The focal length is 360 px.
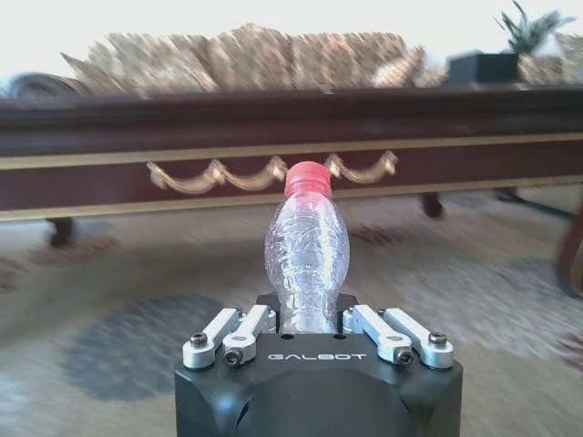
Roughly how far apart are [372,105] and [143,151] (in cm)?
41.3

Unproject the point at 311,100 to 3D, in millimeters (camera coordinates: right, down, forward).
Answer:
(40, -207, 612)

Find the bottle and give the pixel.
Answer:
[307, 256]

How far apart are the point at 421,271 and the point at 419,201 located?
0.848m

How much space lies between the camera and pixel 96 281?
42.02 inches

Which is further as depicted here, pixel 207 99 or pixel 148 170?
pixel 148 170

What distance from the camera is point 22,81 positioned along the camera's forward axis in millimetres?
1606

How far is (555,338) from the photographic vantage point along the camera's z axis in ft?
2.455

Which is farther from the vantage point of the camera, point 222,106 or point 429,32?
point 429,32

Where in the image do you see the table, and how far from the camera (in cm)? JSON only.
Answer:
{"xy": [273, 127], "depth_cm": 64.0}

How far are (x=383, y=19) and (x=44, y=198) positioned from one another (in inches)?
105.07

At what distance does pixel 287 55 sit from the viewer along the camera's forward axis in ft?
7.533

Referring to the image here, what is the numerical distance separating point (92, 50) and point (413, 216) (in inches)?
80.70

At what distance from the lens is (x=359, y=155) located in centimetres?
68.6

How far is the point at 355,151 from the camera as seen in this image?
681 millimetres

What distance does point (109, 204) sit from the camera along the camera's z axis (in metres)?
0.646

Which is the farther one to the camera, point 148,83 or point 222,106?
point 148,83

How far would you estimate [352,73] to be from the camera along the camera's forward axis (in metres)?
2.313

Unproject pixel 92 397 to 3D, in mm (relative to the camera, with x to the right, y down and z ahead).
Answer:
(-349, 316, 632)
